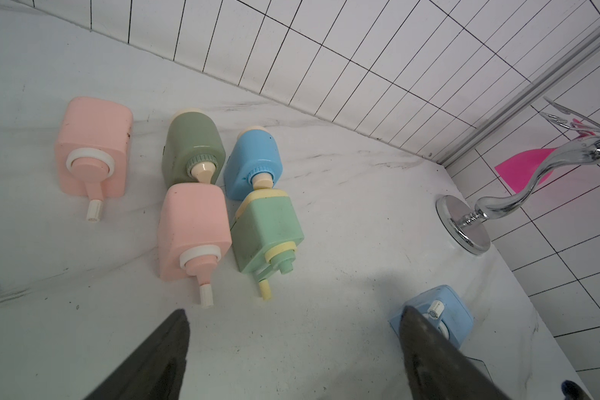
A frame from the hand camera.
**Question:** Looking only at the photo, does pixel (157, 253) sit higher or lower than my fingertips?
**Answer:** higher

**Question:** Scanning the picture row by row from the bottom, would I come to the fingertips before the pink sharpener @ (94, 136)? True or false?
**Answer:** true

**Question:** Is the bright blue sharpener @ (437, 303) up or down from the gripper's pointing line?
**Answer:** down

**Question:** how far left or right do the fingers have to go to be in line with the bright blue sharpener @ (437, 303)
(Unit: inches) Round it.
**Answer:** 7 in to the right

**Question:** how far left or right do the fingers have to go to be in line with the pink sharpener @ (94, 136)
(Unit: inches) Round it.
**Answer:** 7 in to the left

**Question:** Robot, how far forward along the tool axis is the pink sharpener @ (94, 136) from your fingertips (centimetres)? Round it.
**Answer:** 16 cm

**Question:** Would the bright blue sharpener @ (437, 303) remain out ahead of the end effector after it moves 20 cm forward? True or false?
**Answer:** false

